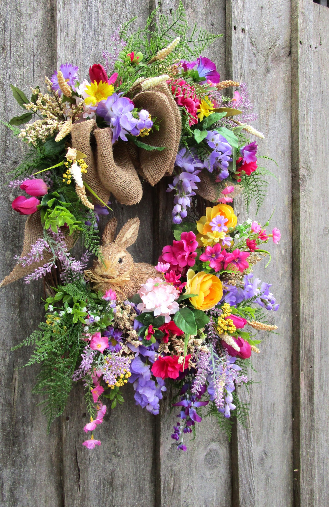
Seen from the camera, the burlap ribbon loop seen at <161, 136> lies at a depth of 675 mm.
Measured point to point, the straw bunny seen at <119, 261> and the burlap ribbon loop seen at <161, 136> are 213 mm apart.
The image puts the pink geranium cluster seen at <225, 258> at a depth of 714 mm.
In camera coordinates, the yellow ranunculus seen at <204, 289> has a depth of 695 mm.
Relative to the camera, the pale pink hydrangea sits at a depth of 667 mm.
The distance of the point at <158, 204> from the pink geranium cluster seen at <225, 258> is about 197 mm.
